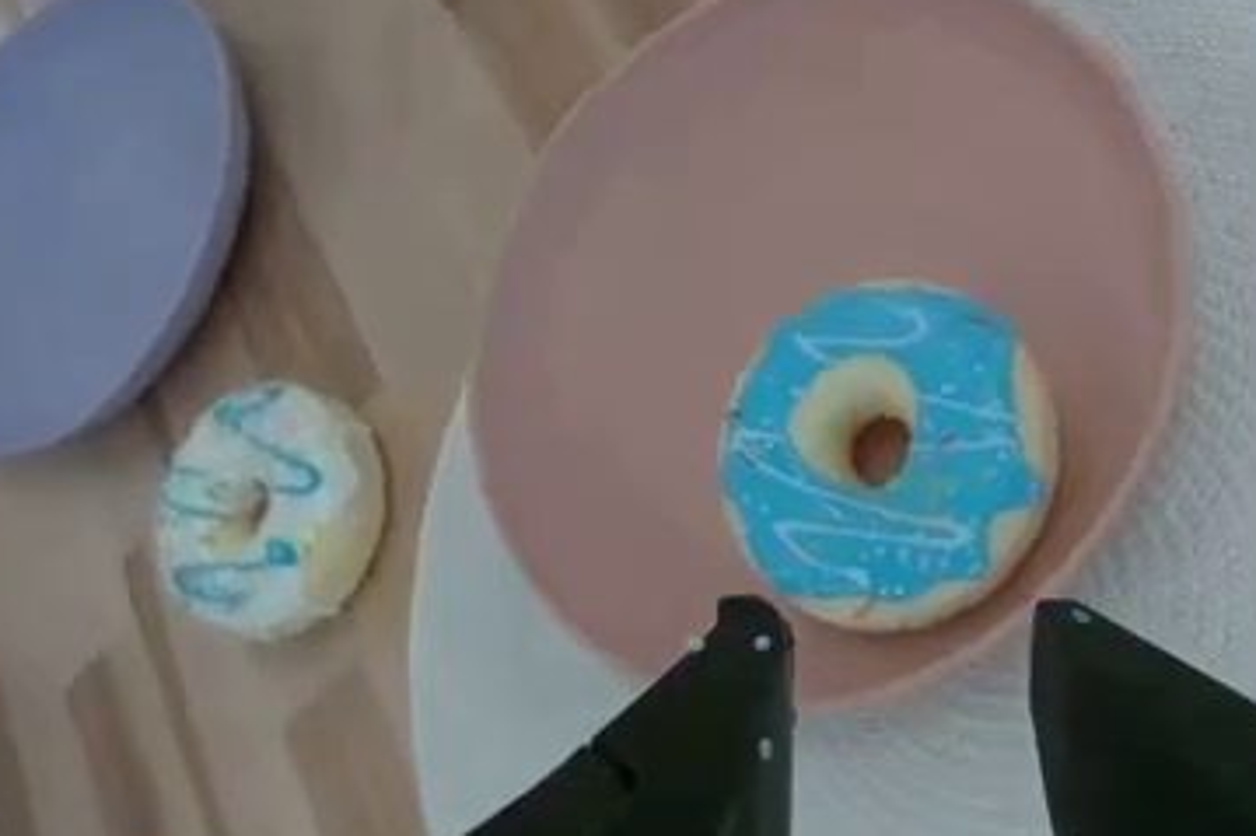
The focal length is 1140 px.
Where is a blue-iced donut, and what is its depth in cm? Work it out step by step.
Position in the image: (890, 550)
Endpoints: (888, 285), (888, 627)
Apparent size = 627 − 285 = 342 px
Physical size ≈ 7.9 cm
Depth = focal length × physical size ÷ apparent size = 1140 × 7.9 ÷ 342 = 26.3 cm
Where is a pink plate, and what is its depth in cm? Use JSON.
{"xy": [865, 127], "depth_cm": 31.0}
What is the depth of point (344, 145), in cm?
41.1
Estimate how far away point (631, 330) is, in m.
0.328
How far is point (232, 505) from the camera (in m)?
0.356
